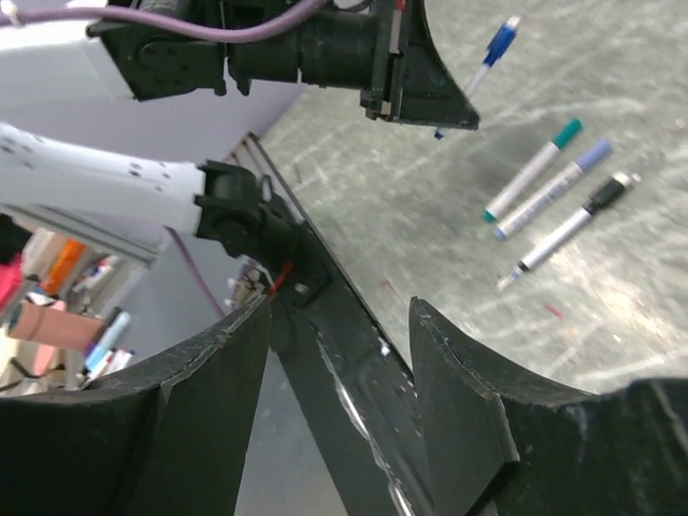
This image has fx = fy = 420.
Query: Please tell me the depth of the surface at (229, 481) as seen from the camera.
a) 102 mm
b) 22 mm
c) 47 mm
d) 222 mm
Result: a) 102 mm
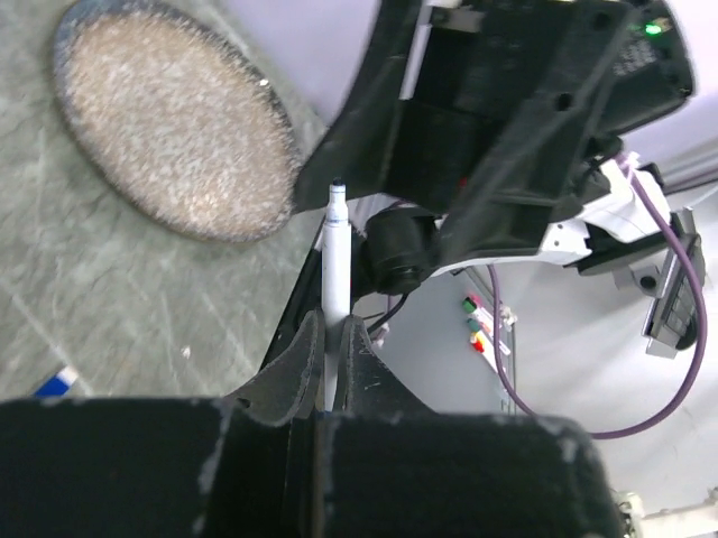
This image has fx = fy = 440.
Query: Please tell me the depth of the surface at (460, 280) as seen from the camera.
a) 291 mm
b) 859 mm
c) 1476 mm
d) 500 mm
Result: b) 859 mm
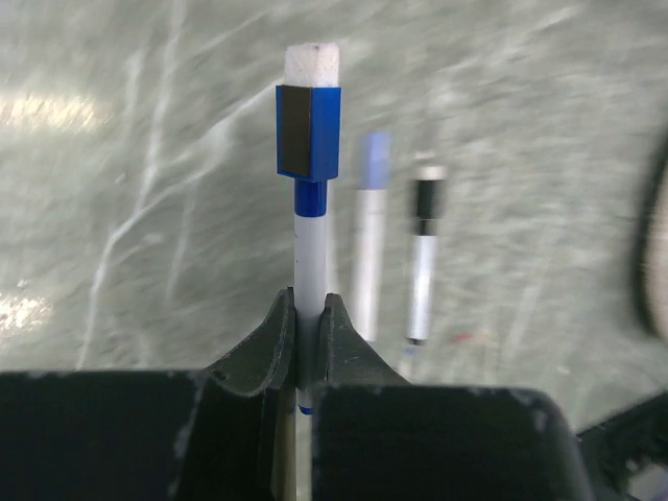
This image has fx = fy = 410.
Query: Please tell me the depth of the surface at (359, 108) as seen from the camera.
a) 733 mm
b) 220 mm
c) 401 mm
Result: b) 220 mm
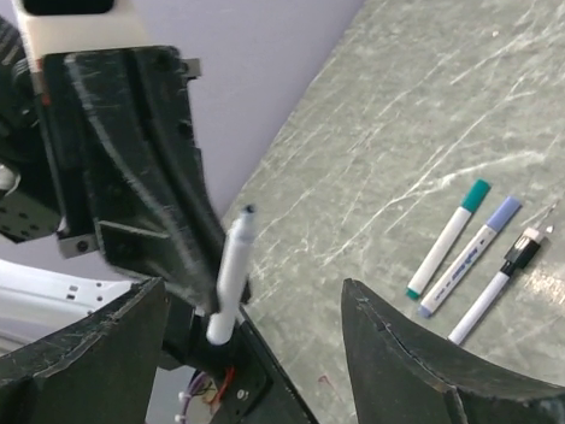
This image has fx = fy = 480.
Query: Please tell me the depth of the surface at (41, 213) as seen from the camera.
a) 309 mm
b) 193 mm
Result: a) 309 mm
